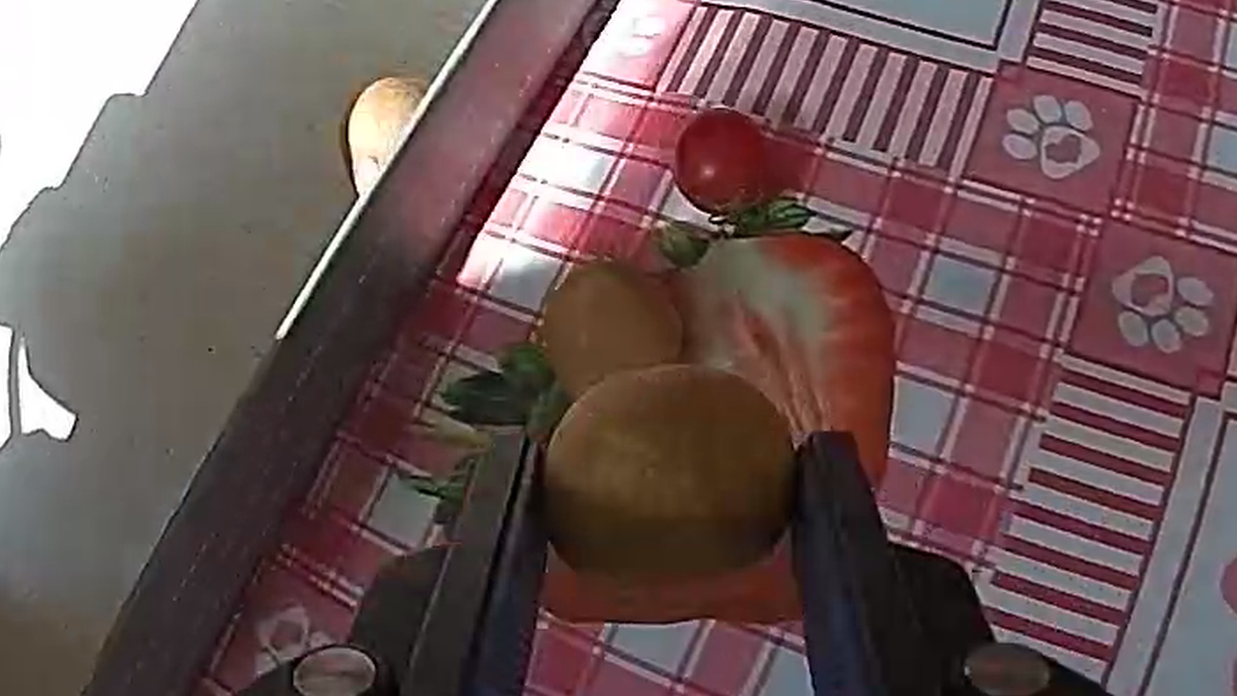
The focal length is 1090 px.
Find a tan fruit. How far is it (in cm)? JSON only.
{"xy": [665, 476], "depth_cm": 10.7}
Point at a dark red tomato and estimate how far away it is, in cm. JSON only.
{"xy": [723, 149], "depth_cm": 20.1}
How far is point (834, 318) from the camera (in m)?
0.197
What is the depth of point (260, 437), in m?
0.182
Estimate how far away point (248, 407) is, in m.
0.176
